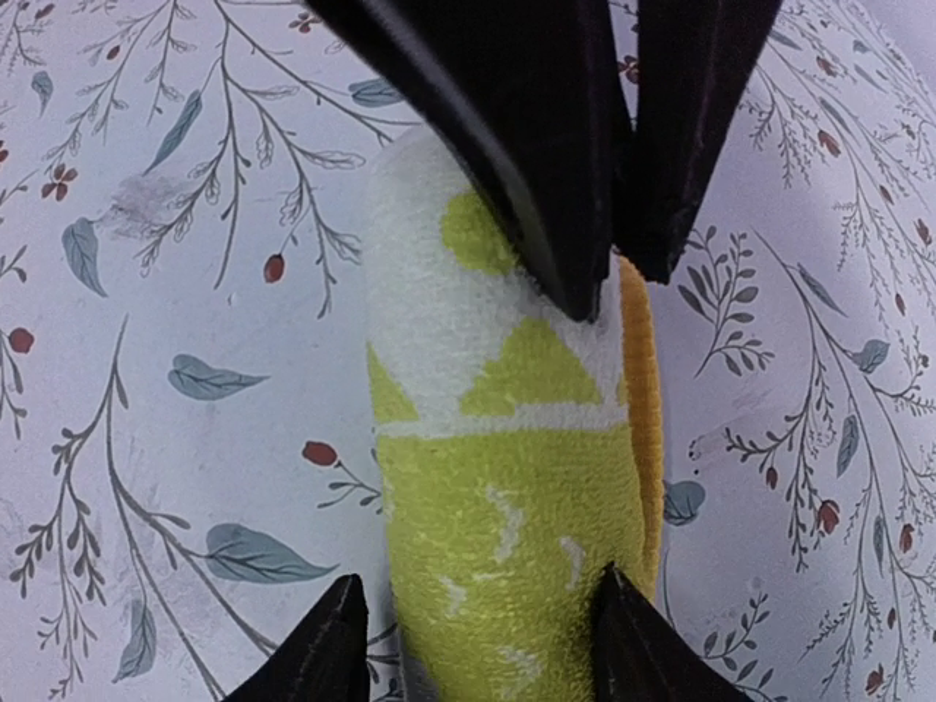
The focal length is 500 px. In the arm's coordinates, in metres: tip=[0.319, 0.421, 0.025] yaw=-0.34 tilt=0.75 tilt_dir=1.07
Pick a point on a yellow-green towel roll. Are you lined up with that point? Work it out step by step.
Yellow-green towel roll: at (497, 483)
Where the gripper would land, going straight down: (476, 603)
Gap right in the picture ≈ 0.000 m
Gap up in the picture ≈ 0.024 m
Picture right, in the arm's axes = (cos(yaw), sin(yaw)) = (cos(-0.34), sin(-0.34)) = (0.943, -0.333)
Picture up, in the arm's axes = (-sin(yaw), cos(yaw)) = (0.333, 0.943)
Move = gap right × picture right + gap up × picture up = 0.000 × (0.943, -0.333) + 0.024 × (0.333, 0.943) = (0.008, 0.023) m
New position = tip + move = (0.319, 0.421) + (0.008, 0.023) = (0.327, 0.444) m
Distance to move = √(0.008² + 0.023²) = 0.024 m
Lined up (within 0.02 m)? 0.024 ≥ 0.02, so no
